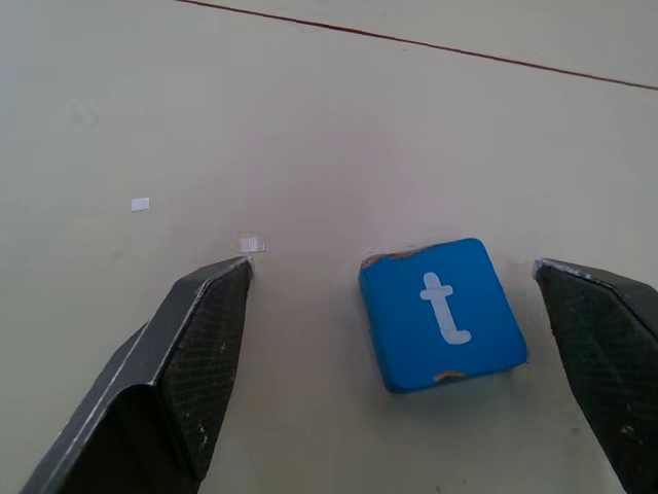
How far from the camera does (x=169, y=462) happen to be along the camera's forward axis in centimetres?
6.2

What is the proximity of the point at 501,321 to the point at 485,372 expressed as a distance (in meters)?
0.013

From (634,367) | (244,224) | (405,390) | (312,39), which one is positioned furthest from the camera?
(312,39)

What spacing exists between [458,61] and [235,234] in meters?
0.108

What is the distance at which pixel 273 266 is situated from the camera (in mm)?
108

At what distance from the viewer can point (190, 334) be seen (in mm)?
65

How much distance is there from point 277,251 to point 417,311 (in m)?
0.040

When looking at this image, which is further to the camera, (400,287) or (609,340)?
(400,287)

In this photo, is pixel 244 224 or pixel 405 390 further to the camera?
pixel 244 224

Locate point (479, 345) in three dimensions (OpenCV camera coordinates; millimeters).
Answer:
(34, 22, 89)

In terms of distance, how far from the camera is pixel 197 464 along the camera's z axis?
6.4 centimetres

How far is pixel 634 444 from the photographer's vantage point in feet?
0.211

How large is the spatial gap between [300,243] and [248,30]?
0.096m

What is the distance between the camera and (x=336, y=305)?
104 millimetres

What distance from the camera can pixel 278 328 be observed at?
9.9 cm

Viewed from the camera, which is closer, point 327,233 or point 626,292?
point 626,292

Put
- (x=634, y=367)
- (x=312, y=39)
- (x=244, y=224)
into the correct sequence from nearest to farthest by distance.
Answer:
(x=634, y=367) < (x=244, y=224) < (x=312, y=39)

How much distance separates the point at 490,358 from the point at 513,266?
3.4 cm

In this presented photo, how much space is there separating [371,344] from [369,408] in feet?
0.050

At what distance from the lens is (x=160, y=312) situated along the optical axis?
2.66 inches

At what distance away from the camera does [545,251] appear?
11.2 cm

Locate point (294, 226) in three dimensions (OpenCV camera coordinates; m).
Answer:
(-0.008, -0.005, 0.114)

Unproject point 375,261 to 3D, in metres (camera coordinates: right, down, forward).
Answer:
(0.013, 0.004, 0.099)
